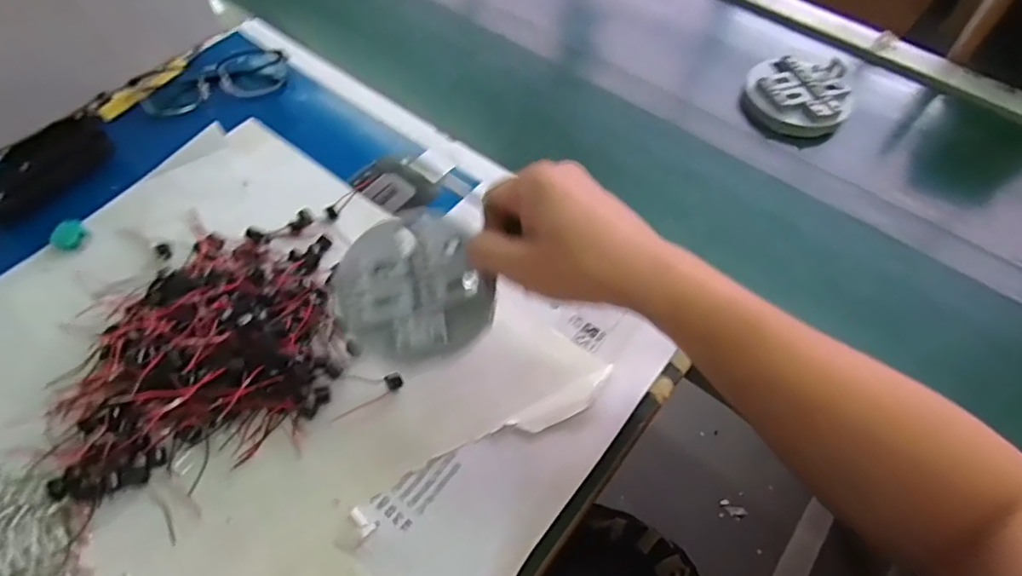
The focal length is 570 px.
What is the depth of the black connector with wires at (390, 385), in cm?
40.0
